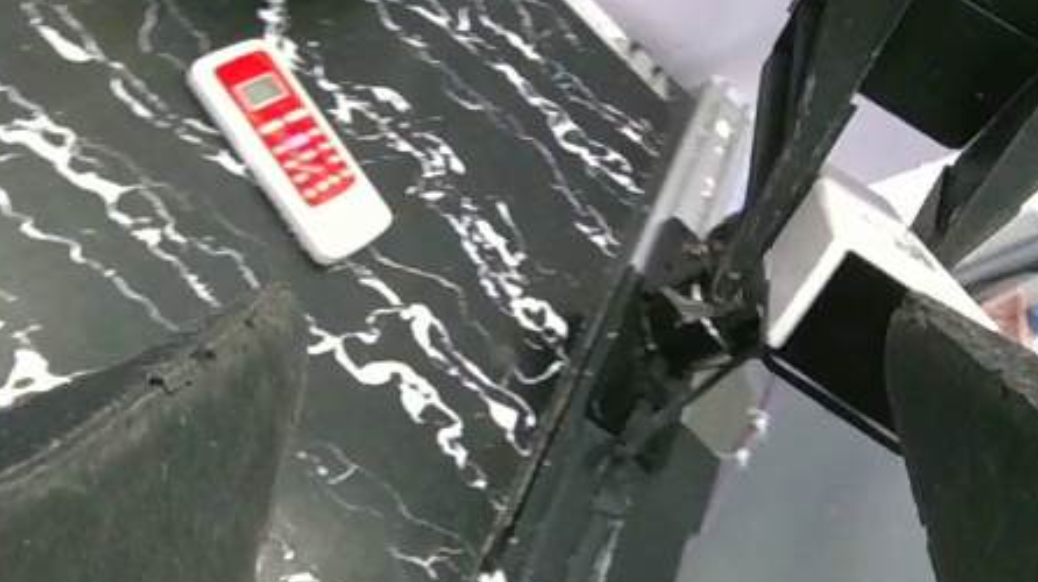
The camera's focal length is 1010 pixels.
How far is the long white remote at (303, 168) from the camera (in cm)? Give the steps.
Actual size ≈ 13.5 cm
Endpoints: (221, 50), (360, 248)
Size in pixels = √((360 - 221)² + (248 - 50)²) = 242 px
Distance = focal length · actual size / size in pixels = 1010 · 13.5 / 242 = 56.3 cm
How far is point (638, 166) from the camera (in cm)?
79.6
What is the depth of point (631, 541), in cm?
62.5
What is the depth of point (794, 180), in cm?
23.4
